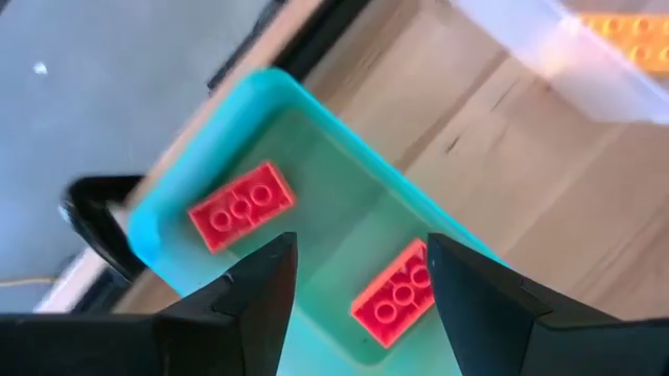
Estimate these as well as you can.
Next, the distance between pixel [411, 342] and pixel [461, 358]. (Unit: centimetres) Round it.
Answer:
16 centimetres
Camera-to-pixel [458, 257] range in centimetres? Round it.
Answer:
9 centimetres
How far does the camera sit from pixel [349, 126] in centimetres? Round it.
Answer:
24 centimetres
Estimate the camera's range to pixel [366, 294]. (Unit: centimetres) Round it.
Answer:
22 centimetres
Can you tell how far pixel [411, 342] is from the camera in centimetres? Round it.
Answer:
23 centimetres
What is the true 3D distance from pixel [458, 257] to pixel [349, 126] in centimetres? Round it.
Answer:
16 centimetres
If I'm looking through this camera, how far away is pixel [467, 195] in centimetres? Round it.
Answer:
23 centimetres
